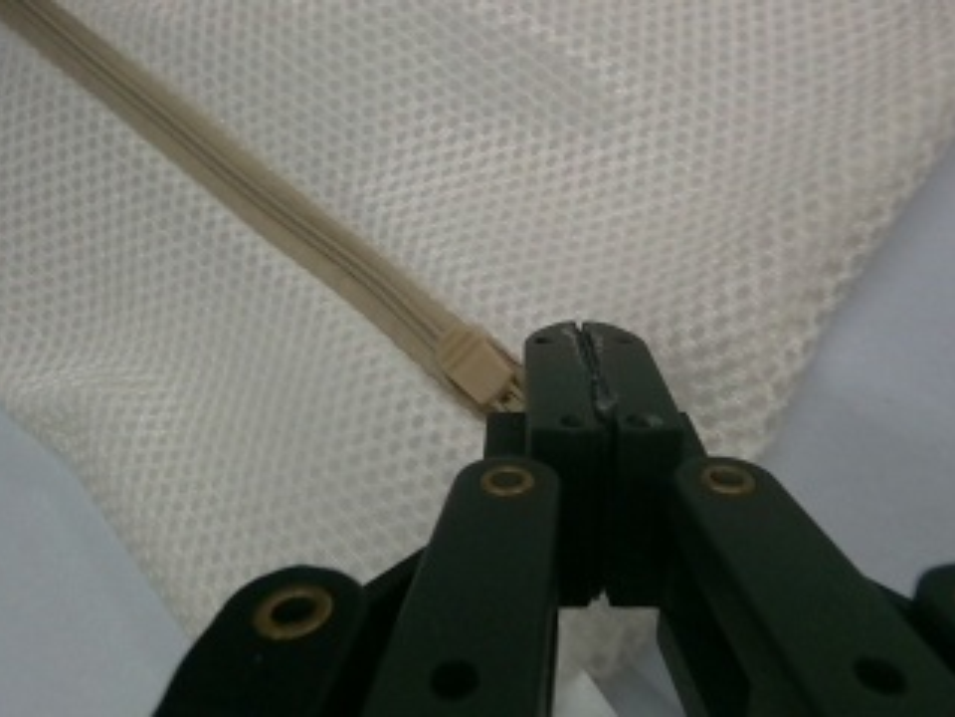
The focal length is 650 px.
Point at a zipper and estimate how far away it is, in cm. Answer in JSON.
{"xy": [461, 357], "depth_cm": 12.5}
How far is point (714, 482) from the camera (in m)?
0.071
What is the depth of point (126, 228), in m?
0.166
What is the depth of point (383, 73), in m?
0.160
